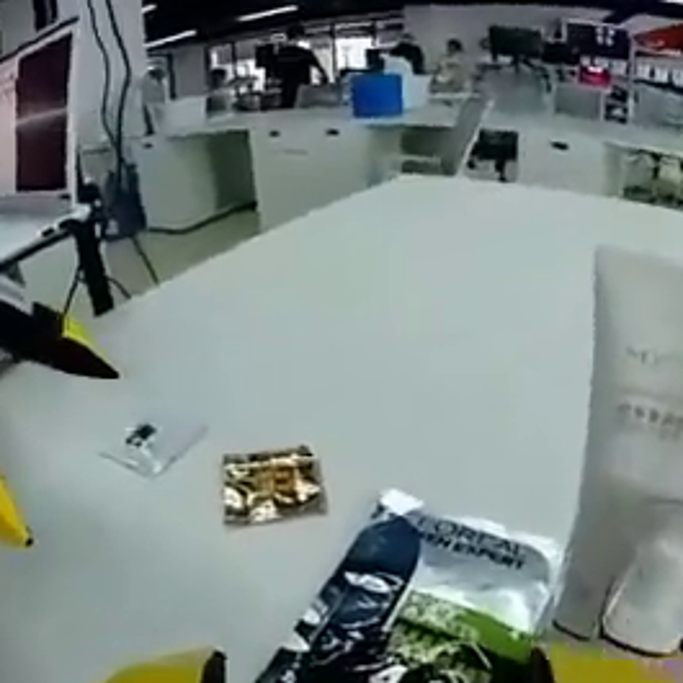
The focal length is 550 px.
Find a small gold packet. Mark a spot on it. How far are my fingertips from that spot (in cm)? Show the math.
Where the fingertips would meet: pixel (425, 634), depth ~ 12.8 cm
Small gold packet: pixel (269, 488), depth ~ 33.7 cm
Forward = object depth - fingertip depth = 33.7 - 12.8 = 20.9 cm
Right of the fingertips ~ -8.1 cm
Down from the fingertips ~ -0.7 cm
Total distance = sqrt(forward**2 + right**2 + down**2) = sqrt(20.9**2 + (-8.1)**2 + (-0.7)**2) = 22.4 cm
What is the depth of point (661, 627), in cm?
13.8
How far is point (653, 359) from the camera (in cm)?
13.7
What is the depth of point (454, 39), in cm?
443.0
